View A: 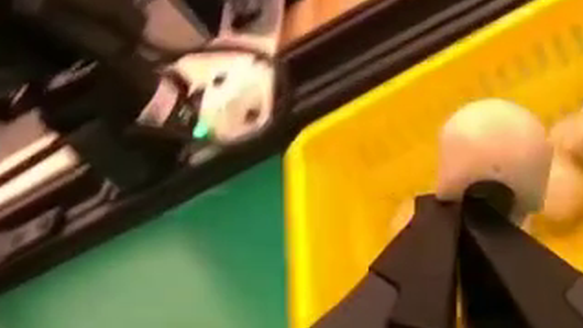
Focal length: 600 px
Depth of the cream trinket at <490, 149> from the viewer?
I'd estimate 3.7 in.
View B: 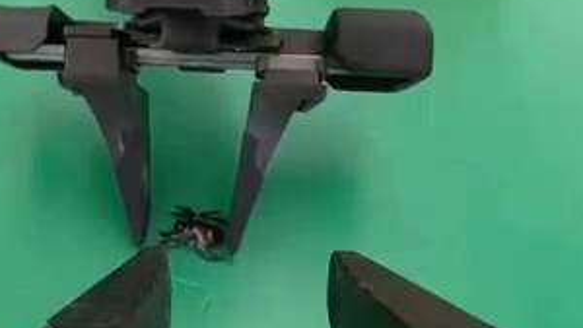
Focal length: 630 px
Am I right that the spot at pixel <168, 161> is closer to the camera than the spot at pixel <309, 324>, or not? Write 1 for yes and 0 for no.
0
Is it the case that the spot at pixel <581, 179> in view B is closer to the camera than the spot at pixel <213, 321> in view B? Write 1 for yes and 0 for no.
0
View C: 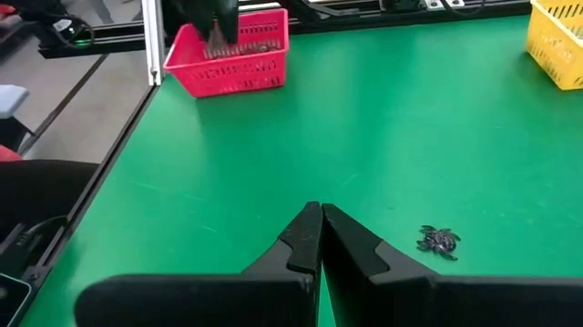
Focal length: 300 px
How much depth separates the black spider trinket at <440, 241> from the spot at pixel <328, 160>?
2.8 in.
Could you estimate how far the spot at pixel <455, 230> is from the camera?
The depth is 9.3 in.
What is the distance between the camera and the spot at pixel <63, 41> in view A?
The spot at pixel <63, 41> in view A sits about 11.2 in away.
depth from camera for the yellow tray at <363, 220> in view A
The yellow tray at <363, 220> in view A sits about 7.9 in away.
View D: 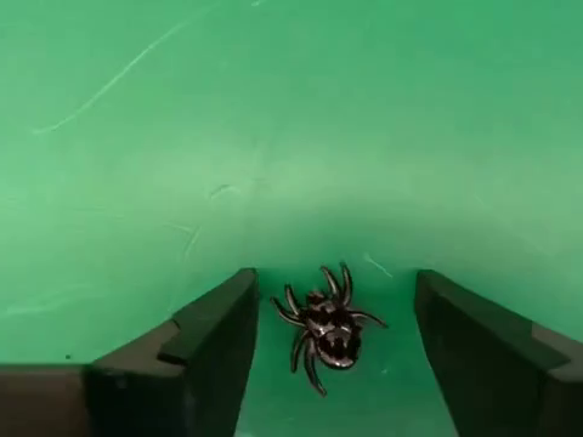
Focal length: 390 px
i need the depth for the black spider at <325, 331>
About 4.1 in.
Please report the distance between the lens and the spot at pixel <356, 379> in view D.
I'd say 4.2 in.
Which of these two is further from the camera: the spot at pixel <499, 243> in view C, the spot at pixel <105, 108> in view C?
The spot at pixel <105, 108> in view C sits farther back.
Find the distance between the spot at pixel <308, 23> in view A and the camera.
14.9 in from the camera.
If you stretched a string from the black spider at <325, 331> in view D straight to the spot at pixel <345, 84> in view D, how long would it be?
About 2.6 in apart.
